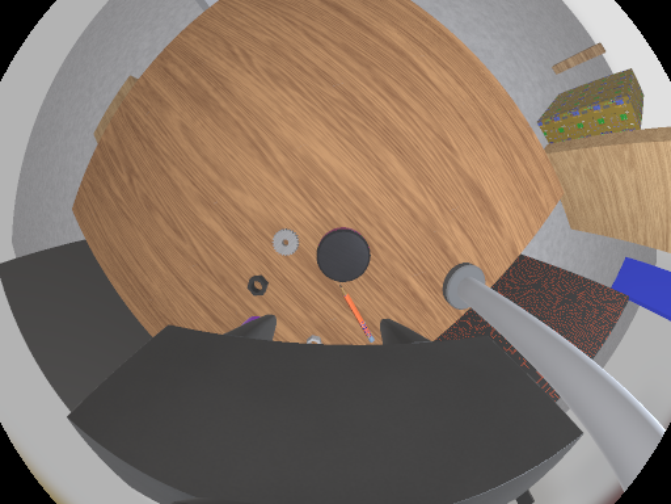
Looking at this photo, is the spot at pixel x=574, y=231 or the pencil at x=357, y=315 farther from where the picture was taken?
the spot at pixel x=574, y=231
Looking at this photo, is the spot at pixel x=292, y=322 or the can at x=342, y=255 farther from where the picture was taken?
the spot at pixel x=292, y=322
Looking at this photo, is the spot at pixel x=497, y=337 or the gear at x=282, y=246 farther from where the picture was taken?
the spot at pixel x=497, y=337
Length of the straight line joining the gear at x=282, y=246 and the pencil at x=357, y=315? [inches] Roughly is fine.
7in
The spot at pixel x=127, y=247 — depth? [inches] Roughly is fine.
15in
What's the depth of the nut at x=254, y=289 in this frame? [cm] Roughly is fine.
40cm
